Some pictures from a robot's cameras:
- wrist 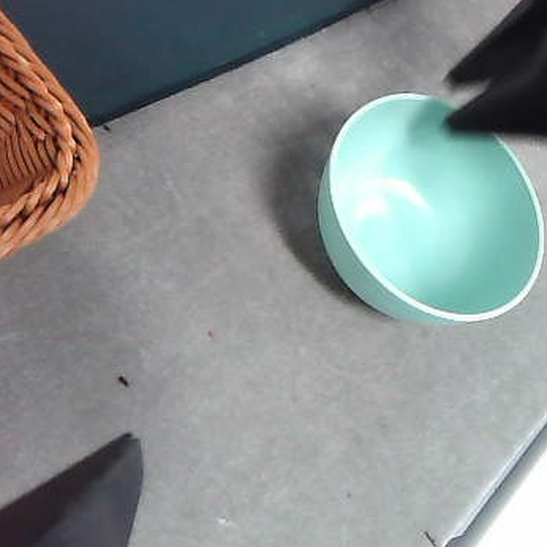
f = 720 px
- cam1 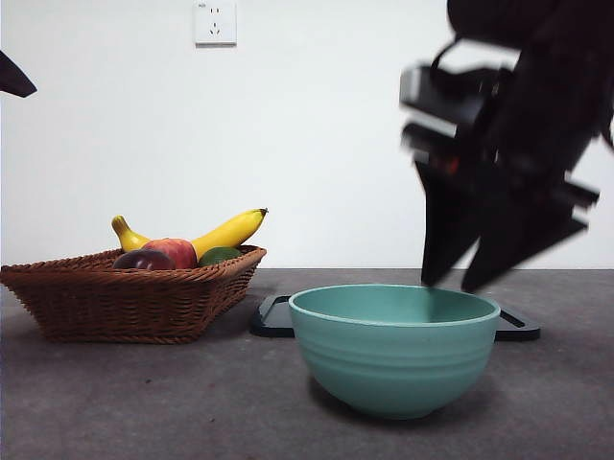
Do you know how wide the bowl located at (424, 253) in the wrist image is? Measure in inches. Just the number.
4.6
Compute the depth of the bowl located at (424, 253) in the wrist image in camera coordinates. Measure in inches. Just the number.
15.5
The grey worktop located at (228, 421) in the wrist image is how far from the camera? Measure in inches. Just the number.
12.5
